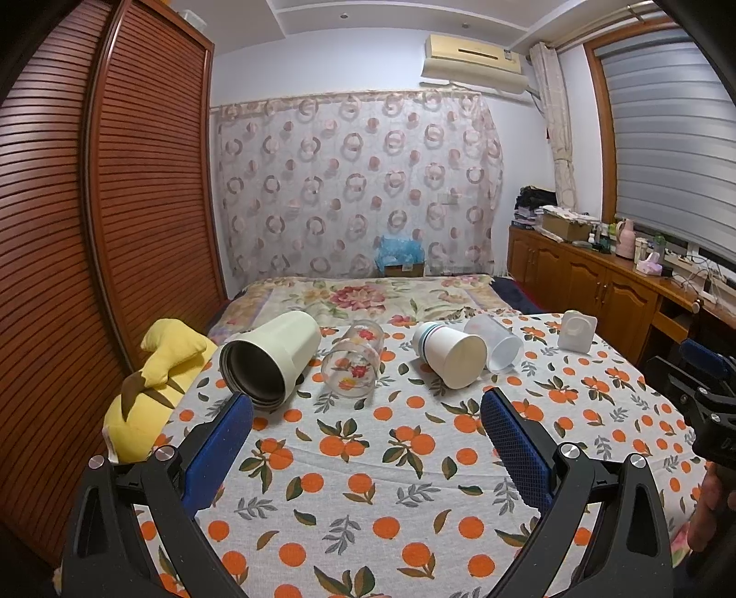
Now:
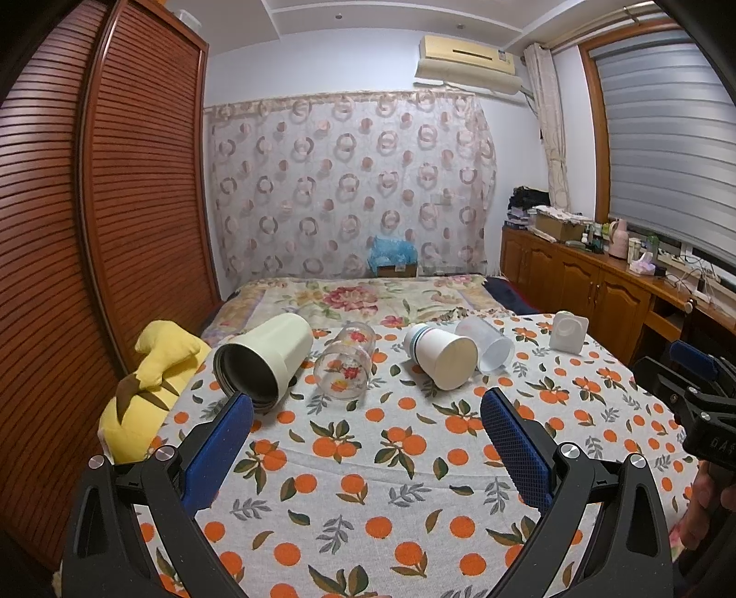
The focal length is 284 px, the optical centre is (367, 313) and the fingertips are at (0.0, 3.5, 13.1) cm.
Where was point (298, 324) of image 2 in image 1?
[306, 321]
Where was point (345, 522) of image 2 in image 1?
[352, 522]
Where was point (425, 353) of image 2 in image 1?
[434, 351]
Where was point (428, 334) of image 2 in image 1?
[437, 332]
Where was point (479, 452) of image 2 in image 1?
[489, 452]
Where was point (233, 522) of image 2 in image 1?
[238, 521]
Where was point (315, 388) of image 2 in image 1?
[322, 386]
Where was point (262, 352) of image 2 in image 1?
[269, 349]
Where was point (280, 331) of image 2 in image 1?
[287, 328]
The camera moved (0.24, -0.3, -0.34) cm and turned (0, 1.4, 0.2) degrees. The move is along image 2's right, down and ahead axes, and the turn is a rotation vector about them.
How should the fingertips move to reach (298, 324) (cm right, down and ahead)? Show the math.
Match in image 1: (306, 321)
Lens distortion: small
With the camera's turn undone = (306, 321) rotated by (0, -1.4, -0.2) degrees = (299, 321)
Disparity in y = 321 - 324 = -3 px, too small to triangulate
Estimated depth ≈ 38.2 cm
Right of the camera ≈ -9.4 cm
Down from the camera ≈ 1.6 cm
From the fingertips = (right, down, depth) - fingertips = (-9.4, 1.6, 38.2) - (0.0, 3.5, 13.1) = (-9.4, -1.9, 25.1) cm
If I closed now, would that point be between the fingertips? no
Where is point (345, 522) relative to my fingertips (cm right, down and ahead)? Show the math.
Match in image 1: (352, 522)
Lens distortion: too large to triangulate
Estimated depth ≈ 18.5 cm
Right of the camera ≈ -1.8 cm
Down from the camera ≈ 17.1 cm
From the fingertips = (right, down, depth) - fingertips = (-1.8, 17.1, 18.5) - (0.0, 3.5, 13.1) = (-1.8, 13.6, 5.4) cm
If I closed now, would that point be between the fingertips? no
